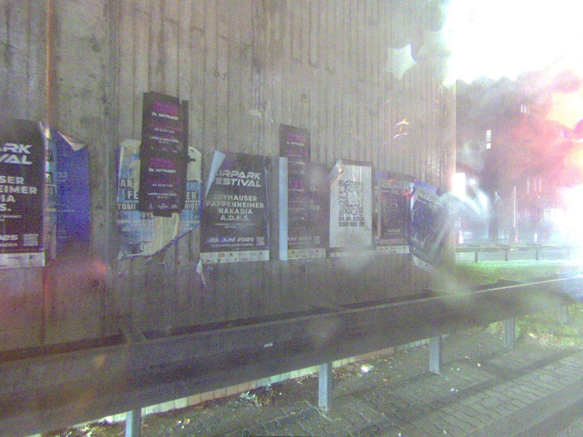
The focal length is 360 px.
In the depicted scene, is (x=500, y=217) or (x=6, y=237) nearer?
(x=6, y=237)

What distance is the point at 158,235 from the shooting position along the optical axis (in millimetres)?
2494

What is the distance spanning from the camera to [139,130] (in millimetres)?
2404

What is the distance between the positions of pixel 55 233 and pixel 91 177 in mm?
401

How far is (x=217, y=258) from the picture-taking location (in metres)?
2.74

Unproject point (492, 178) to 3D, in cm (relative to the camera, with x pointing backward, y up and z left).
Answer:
(-4372, 461, -2397)

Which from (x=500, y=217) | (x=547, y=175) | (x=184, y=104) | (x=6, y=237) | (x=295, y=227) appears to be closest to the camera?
(x=6, y=237)

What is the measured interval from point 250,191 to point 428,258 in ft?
7.16

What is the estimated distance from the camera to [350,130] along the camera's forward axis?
3542 mm

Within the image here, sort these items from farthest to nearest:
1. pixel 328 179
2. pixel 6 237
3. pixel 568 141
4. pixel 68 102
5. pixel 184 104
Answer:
pixel 568 141 > pixel 328 179 > pixel 184 104 > pixel 68 102 > pixel 6 237

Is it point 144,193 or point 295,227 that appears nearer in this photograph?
point 144,193

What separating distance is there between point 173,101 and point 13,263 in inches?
54.6

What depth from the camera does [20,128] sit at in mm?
2032

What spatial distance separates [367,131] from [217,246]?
1.94m

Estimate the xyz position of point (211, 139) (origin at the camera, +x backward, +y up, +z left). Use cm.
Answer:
(-272, 58, 61)

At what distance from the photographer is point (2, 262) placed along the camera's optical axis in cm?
198

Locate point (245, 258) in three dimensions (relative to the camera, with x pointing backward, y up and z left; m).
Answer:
(-2.87, -0.31, 0.37)

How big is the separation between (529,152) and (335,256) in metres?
54.8

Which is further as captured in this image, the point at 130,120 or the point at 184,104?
the point at 184,104

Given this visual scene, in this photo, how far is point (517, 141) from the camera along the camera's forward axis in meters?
46.1

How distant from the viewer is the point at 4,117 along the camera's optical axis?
6.62 feet

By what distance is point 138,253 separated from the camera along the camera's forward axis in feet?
7.89

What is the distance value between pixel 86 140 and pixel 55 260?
755 millimetres
